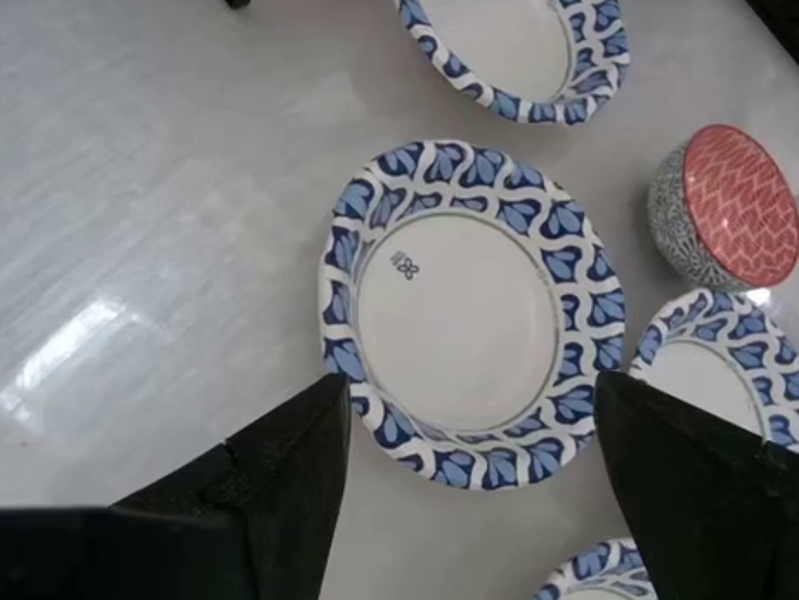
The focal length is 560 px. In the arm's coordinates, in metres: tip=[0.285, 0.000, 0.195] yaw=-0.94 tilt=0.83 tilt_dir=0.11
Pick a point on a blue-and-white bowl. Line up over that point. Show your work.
Blue-and-white bowl: pixel (519, 40)
Spot straight below the gripper: (253, 461)
Error right in the picture ≈ 0.151 m
Error up in the picture ≈ 0.295 m
Picture right, in the arm's axes = (cos(yaw), sin(yaw)) = (cos(-0.94), sin(-0.94)) = (0.590, -0.808)
Picture up, in the arm's axes = (-sin(yaw), cos(yaw)) = (0.808, 0.590)
Move = error right × picture right + error up × picture up = 0.151 × (0.590, -0.808) + 0.295 × (0.808, 0.590) = (0.327, 0.052) m
Goal = tip + move = (0.285, 0.000) + (0.327, 0.052) = (0.612, 0.052) m
Length of the move = √(0.327² + 0.052²) = 0.331 m
Lined up before moving (within 0.02 m)? 0.331 ≥ 0.02, so no
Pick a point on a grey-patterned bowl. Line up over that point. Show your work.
Grey-patterned bowl: pixel (723, 215)
Spot straight below the gripper: (253, 461)
Error right in the picture ≈ 0.279 m
Error up in the picture ≈ 0.164 m
Picture right, in the arm's axes = (cos(yaw), sin(yaw)) = (cos(-0.94), sin(-0.94)) = (0.590, -0.808)
Picture up, in the arm's axes = (-sin(yaw), cos(yaw)) = (0.808, 0.590)
Move = error right × picture right + error up × picture up = 0.279 × (0.590, -0.808) + 0.164 × (0.808, 0.590) = (0.297, -0.129) m
Goal = tip + move = (0.285, 0.000) + (0.297, -0.129) = (0.582, -0.129) m
Length of the move = √(0.297² + (-0.129)²) = 0.324 m
Lined up before moving (within 0.02 m)? 0.324 ≥ 0.02, so no
